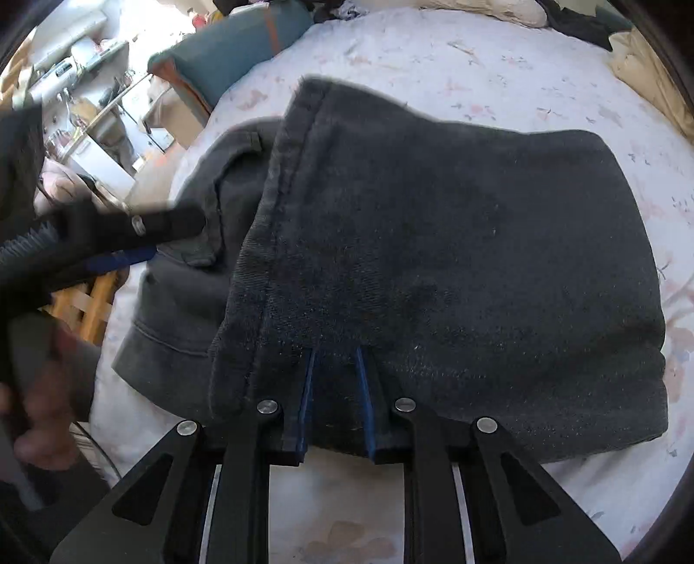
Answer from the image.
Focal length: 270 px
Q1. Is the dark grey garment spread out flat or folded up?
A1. It is folded up.

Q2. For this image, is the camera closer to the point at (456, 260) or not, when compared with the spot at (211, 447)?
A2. No.

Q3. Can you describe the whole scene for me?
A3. A dark grey garment lies on a light sheet with a faint floral print, with black gripper jaws in front of it. A hand holding a black device is blurry on the left. Behind, there is a teal cushion-like item with brown trim, some other fabric, and a cluttered area of the room.

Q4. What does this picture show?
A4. A gripper's dark jaws reach toward a piece of dark fabric clothing lying on a pale, flower-patterned sheet.

